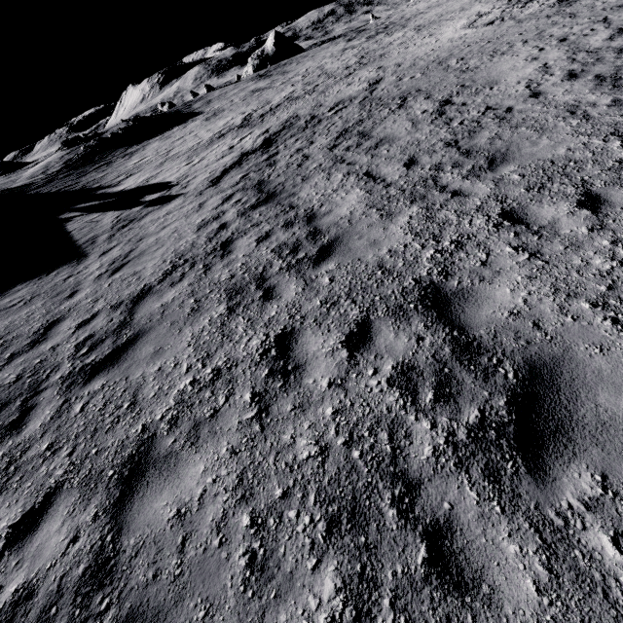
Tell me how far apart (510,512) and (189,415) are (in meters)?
3.33

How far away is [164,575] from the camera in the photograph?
2.58 metres

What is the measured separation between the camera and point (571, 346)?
10.3ft

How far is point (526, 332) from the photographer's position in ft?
11.2

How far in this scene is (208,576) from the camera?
249 centimetres

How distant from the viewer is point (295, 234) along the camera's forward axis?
6.84 meters

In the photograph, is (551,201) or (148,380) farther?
(551,201)

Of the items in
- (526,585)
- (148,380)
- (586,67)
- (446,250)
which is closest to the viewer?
(526,585)

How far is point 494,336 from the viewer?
3.49 meters

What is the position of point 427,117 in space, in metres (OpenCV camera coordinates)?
(3.69, -6.16, 9.88)

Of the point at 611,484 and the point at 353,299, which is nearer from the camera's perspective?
the point at 611,484

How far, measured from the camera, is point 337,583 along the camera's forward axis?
2.26 metres

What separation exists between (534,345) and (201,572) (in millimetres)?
3767

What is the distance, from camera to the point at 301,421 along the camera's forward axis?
333cm

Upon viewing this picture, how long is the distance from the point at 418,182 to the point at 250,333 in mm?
5062

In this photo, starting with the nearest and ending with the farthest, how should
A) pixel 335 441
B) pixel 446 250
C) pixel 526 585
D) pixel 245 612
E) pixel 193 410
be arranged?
pixel 526 585
pixel 245 612
pixel 335 441
pixel 193 410
pixel 446 250

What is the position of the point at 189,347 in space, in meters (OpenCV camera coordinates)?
(-1.90, 0.55, 4.84)

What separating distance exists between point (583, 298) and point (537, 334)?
75cm

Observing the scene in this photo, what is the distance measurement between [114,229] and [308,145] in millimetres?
7946

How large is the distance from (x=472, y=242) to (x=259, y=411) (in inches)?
157

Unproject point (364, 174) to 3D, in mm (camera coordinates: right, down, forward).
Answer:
(1392, -3588, 8172)

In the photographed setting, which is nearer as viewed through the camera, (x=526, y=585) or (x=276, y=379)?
(x=526, y=585)

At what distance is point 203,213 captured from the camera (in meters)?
9.79
